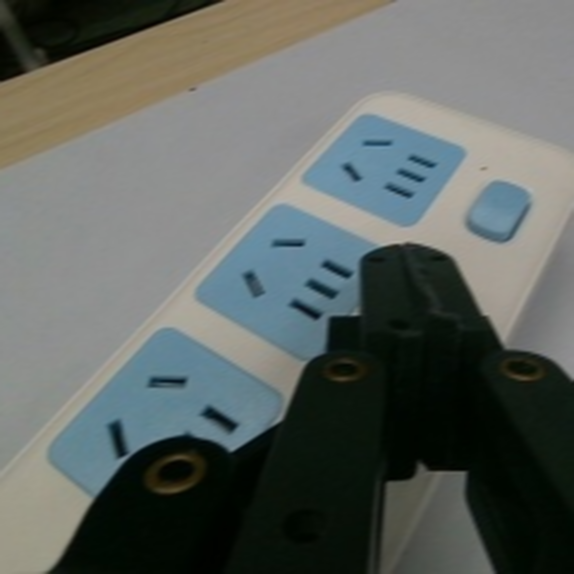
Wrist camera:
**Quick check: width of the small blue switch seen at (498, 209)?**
0.012m

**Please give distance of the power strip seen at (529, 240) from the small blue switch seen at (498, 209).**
0.011m

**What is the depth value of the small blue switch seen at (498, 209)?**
0.130m

